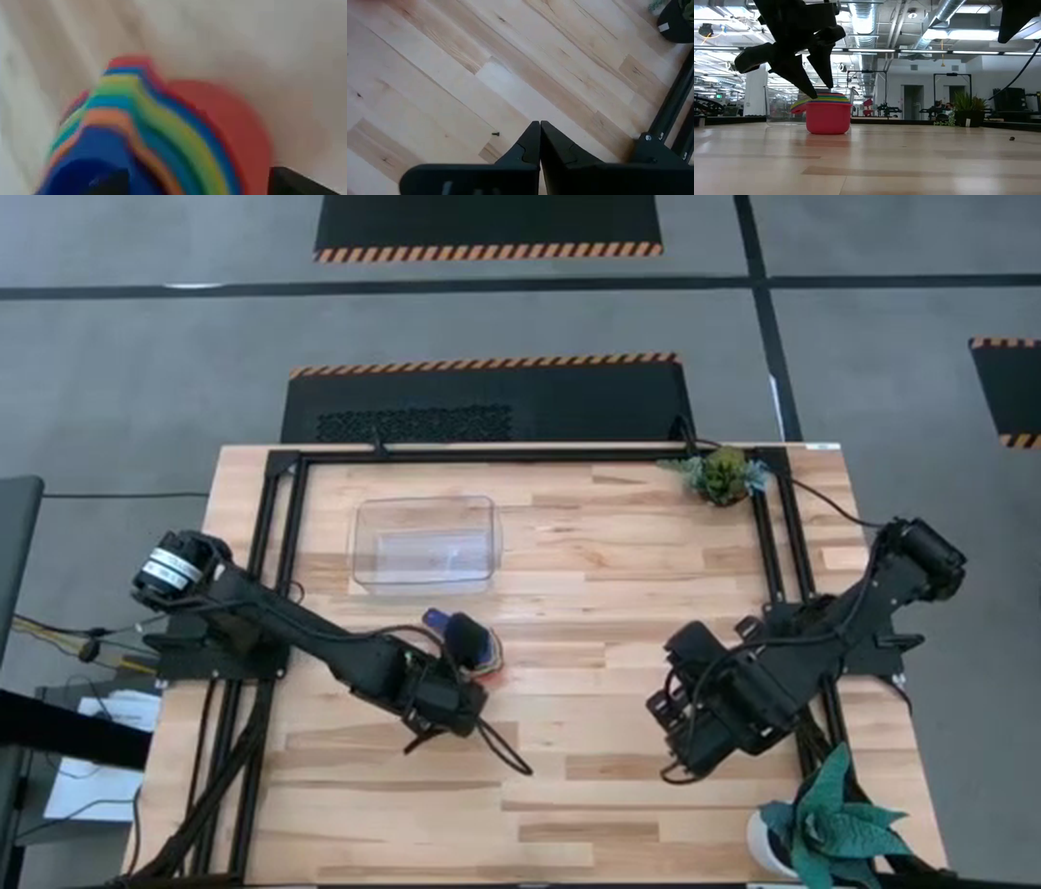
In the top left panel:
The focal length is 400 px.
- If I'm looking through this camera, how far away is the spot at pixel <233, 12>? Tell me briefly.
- The z-distance from the camera to the spot at pixel <233, 12> is 16.8 cm.
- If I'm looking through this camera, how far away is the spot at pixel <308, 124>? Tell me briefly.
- The z-distance from the camera to the spot at pixel <308, 124> is 15.8 cm.
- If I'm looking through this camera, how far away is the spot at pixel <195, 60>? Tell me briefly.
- The z-distance from the camera to the spot at pixel <195, 60> is 17.9 cm.
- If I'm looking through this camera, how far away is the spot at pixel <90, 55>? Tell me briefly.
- The z-distance from the camera to the spot at pixel <90, 55> is 20.8 cm.
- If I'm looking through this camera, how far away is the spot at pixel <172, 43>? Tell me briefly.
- The z-distance from the camera to the spot at pixel <172, 43> is 18.4 cm.
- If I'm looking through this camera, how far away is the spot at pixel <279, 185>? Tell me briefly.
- The z-distance from the camera to the spot at pixel <279, 185> is 9.6 cm.
